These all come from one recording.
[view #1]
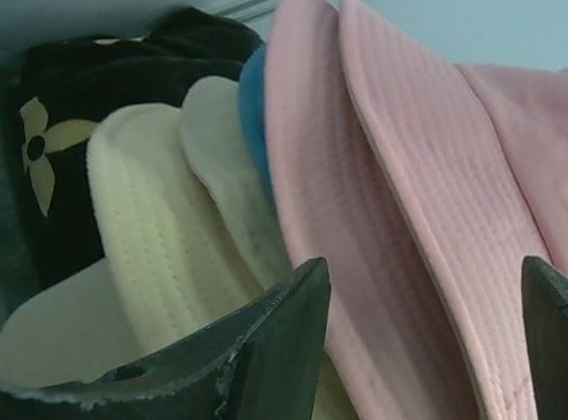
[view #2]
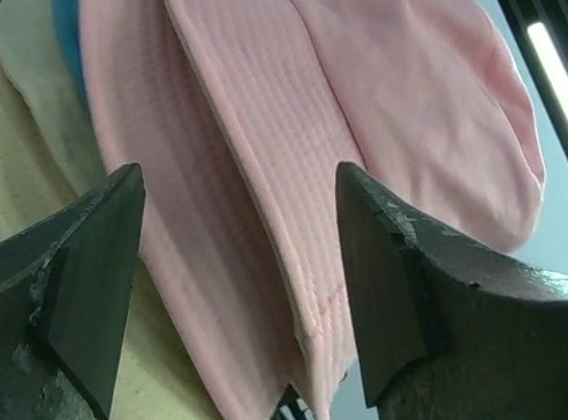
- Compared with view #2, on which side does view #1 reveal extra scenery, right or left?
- left
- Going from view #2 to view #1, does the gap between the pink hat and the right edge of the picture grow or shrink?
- shrink
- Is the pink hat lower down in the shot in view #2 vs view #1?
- no
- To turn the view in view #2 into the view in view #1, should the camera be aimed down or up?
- up
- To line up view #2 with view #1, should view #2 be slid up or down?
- down
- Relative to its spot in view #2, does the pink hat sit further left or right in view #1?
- right
